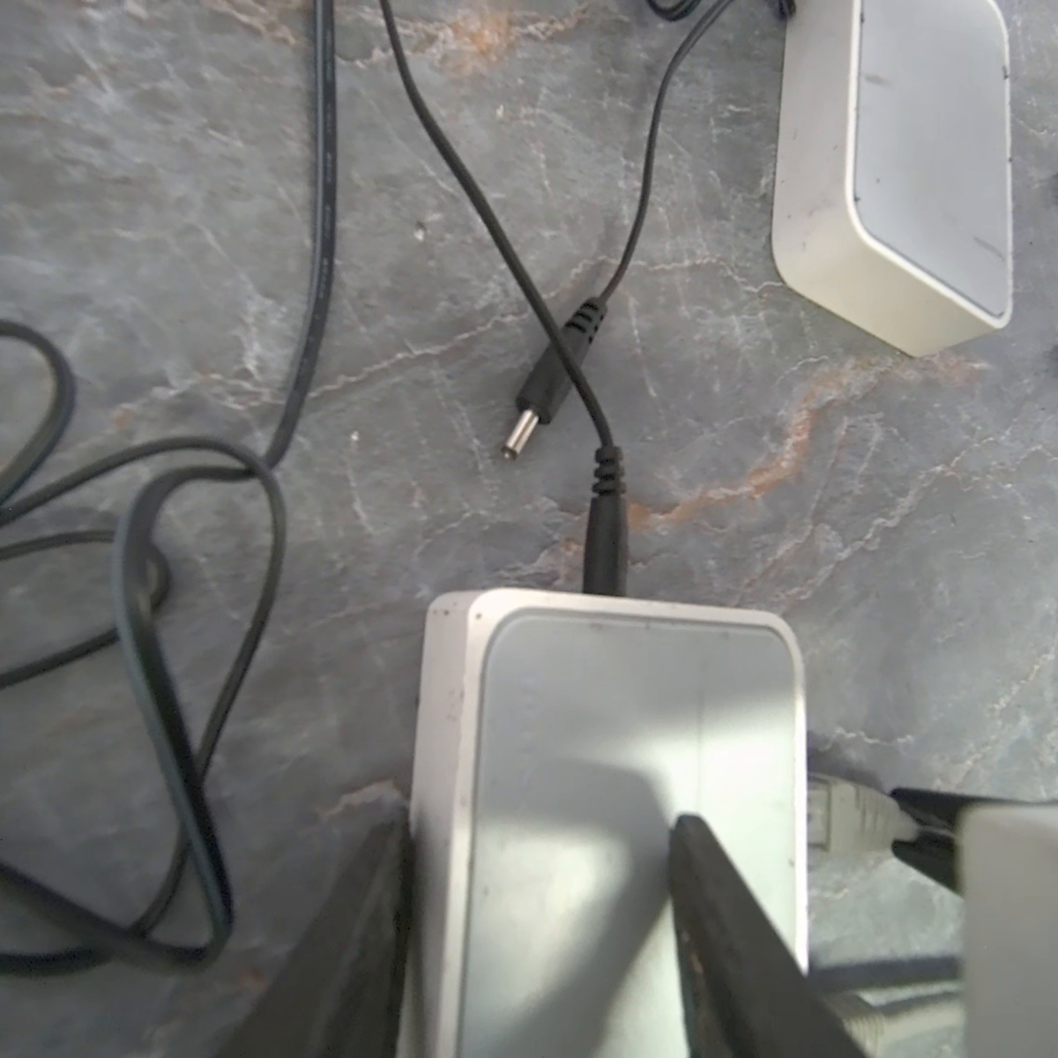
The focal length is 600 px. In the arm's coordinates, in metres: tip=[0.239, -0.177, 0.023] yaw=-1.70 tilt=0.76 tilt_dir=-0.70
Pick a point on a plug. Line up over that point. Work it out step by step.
Plug: at (543, 394)
Going straight down, the gripper lands at: (522, 865)
Error right in the picture ≈ 0.008 m
Error up in the picture ≈ 0.076 m
Picture right, in the arm's axes = (cos(yaw), sin(yaw)) = (cos(-1.70), sin(-1.70)) = (-0.129, -0.992)
Picture up, in the arm's axes = (-sin(yaw), cos(yaw)) = (0.992, -0.129)
Move = error right · picture right + error up · picture up = 0.008 · (-0.129, -0.992) + 0.076 · (0.992, -0.129) = (0.074, -0.018) m
Target = tip + move = (0.239, -0.177) + (0.074, -0.018) = (0.313, -0.195) m
Distance to move = √(0.074² + (-0.018)²) = 0.076 m
Lined up before moving (within 0.02 m)? 0.076 ≥ 0.02, so no
